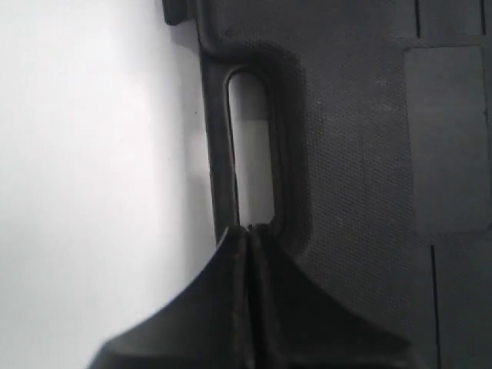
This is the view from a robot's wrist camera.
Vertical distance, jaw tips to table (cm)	12.6
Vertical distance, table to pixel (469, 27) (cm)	6.0
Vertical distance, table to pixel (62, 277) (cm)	0.0
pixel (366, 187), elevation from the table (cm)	6.0
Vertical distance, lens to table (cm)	24.2
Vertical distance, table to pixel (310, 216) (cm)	5.9
